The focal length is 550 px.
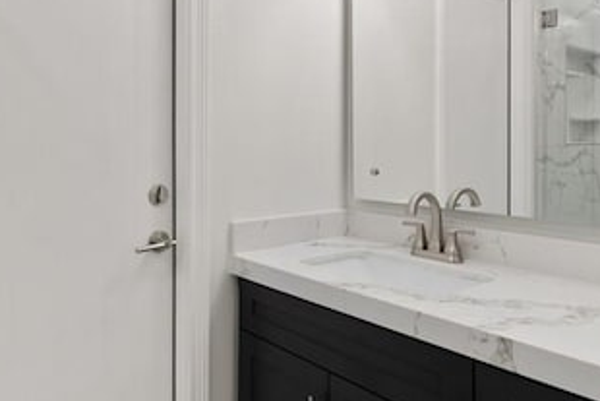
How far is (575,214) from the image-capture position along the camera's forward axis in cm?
160

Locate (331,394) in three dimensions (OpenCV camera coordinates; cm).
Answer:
(7, 49, 152)

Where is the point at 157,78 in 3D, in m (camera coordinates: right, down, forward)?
(-0.44, -0.37, 1.62)

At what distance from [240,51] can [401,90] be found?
0.58 m

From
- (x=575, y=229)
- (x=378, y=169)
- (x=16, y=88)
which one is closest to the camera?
(x=16, y=88)

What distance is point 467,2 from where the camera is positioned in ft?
5.79

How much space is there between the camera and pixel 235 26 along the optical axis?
172 cm

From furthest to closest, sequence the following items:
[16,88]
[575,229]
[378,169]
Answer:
[378,169], [575,229], [16,88]

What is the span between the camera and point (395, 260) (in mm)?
1845

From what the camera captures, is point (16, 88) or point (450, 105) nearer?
point (16, 88)

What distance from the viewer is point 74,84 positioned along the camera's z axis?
142 cm

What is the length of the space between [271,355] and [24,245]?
0.78 metres

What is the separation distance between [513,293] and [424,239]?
432mm

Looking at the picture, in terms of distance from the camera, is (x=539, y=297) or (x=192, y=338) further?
(x=192, y=338)

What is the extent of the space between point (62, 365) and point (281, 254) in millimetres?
722

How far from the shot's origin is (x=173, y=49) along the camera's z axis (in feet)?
5.41

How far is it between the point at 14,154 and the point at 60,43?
32 centimetres

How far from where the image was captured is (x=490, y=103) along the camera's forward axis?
1.76 m

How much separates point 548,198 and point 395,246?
1.72 feet

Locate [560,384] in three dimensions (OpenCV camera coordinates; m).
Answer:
(0.44, 0.31, 1.07)

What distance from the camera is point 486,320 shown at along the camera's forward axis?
48.5 inches

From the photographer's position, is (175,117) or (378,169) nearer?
(175,117)

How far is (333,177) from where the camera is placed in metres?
2.12
